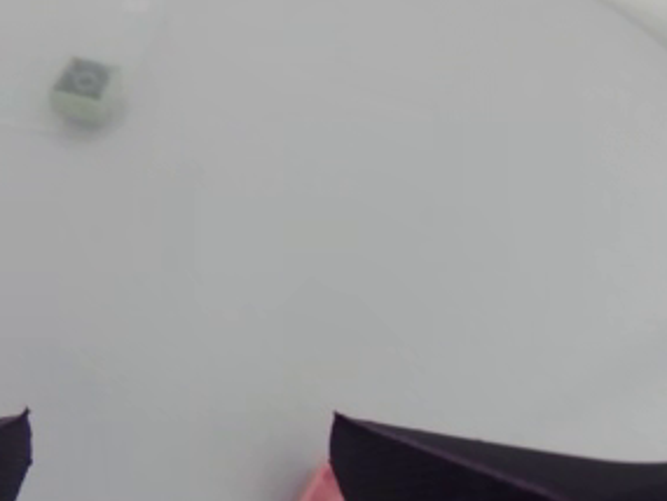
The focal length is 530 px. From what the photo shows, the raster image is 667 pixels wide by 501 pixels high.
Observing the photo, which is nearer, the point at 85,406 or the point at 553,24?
the point at 85,406

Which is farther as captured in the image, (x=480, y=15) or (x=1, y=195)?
(x=480, y=15)

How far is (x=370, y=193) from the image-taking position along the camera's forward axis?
11.35 inches

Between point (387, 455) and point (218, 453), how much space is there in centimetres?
13.8

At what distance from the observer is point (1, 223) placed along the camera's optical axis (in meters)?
0.23

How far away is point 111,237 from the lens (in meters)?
0.24

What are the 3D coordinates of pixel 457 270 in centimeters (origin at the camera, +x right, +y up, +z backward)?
(6.6, -0.9, -27.6)

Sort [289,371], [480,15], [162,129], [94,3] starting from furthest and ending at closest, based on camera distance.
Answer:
[480,15], [94,3], [162,129], [289,371]

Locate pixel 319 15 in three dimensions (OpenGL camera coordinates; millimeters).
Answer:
(-2, 173, -369)

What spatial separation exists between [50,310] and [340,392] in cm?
13.7

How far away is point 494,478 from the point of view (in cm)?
6.1

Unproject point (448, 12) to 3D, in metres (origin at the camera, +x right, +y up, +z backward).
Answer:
(0.106, 0.195, -0.410)

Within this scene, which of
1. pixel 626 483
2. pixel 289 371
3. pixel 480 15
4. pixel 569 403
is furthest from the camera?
pixel 480 15

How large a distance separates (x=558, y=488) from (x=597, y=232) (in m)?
0.30

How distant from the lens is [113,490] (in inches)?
7.26

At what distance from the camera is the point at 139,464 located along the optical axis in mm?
192

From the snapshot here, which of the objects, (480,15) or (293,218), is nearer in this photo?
(293,218)

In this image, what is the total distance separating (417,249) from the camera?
0.28 m

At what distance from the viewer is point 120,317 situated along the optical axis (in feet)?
0.73

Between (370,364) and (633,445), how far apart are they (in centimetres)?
16.3

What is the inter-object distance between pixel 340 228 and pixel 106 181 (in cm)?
12.4

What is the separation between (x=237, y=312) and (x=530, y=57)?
12.96 inches

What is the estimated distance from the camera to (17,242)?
0.752 ft
